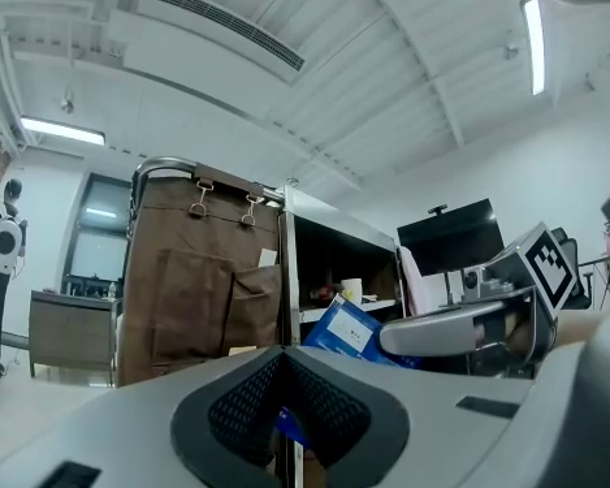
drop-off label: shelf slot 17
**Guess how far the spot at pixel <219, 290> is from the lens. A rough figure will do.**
0.28 m

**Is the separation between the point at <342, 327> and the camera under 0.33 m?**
Yes

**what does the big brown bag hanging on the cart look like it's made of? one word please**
fabric

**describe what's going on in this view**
this is a wide, distorted view of a bright indoor room with a white ceiling and strip lights. a cart with a brown bag hanging off its side and some shelves stands in the middle, with a blue package near it. there's a dark screen and a black and white marker on the right, and part of a gripper fills the bottom.

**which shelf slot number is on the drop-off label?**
the label says shelf slot 17.

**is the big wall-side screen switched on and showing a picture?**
no, it's dark

